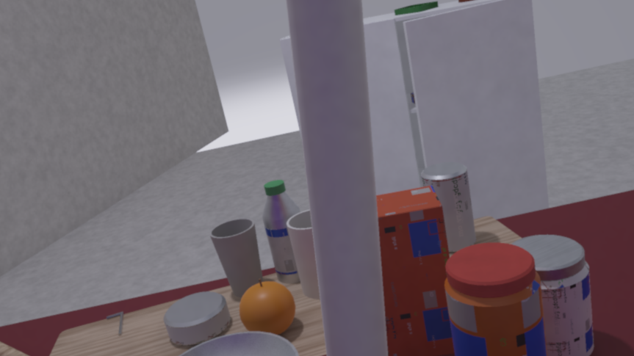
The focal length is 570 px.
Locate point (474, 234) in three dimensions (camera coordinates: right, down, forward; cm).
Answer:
(23.4, 8.4, 84.6)

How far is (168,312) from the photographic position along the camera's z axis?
77.1 centimetres

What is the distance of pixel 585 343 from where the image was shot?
55.9 cm

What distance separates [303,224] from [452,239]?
217 mm

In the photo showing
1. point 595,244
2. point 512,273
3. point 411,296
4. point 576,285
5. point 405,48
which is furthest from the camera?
point 405,48

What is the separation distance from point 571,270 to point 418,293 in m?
0.152

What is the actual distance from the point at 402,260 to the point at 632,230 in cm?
41.0

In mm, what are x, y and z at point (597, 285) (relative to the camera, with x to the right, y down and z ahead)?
(339, 130, 687)

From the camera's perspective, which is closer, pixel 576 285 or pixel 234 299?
pixel 576 285

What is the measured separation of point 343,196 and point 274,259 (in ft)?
1.802

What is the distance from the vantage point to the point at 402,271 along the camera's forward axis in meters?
0.592

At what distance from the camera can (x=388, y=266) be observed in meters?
0.591

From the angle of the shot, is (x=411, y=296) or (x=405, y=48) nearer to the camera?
(x=411, y=296)

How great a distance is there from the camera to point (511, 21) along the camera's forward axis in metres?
1.426

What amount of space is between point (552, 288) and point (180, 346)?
46.9 centimetres

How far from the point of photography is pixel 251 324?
70.1 centimetres

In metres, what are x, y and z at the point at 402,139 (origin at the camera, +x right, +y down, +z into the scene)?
(0.247, -0.113, 1.655)

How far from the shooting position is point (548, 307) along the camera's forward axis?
0.542 metres

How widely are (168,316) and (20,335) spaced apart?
28.4 cm

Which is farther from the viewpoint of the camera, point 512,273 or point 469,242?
point 469,242

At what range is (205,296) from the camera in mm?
791

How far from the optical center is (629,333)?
595 millimetres

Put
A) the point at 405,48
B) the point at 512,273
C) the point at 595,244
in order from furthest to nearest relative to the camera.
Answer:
the point at 405,48 > the point at 595,244 > the point at 512,273
